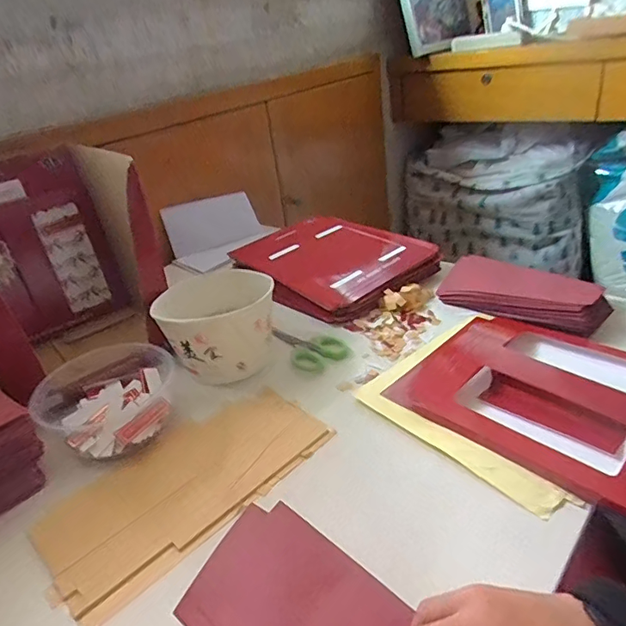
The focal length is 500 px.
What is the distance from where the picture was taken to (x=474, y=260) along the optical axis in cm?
70.7

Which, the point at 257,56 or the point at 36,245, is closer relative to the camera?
the point at 36,245

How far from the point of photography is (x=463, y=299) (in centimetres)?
65.2

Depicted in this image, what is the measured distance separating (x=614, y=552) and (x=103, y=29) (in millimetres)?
1018

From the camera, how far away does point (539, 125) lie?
1267mm

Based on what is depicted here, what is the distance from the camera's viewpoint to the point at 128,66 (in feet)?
2.708

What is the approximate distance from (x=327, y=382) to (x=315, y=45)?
93.0 cm

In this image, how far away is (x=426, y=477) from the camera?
0.430m

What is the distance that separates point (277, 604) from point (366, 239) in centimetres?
57.8

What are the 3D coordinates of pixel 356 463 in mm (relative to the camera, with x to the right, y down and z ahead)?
(40, 139, 459)

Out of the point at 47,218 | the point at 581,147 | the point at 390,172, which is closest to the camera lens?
the point at 47,218

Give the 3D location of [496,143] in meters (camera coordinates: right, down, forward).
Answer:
(0.504, -0.466, 1.371)

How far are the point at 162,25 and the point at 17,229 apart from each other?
0.451 metres

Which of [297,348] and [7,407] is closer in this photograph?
[7,407]

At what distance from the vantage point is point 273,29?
1.063 meters

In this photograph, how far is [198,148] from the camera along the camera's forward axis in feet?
3.185

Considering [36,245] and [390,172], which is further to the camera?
[390,172]

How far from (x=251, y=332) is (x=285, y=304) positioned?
6.30 inches

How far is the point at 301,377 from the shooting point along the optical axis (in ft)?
1.879

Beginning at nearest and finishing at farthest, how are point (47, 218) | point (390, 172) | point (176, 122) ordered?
point (47, 218) < point (176, 122) < point (390, 172)

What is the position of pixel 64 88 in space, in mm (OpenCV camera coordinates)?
(-376, -340, 758)

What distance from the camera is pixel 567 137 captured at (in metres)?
1.257

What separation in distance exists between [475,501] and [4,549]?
388 millimetres
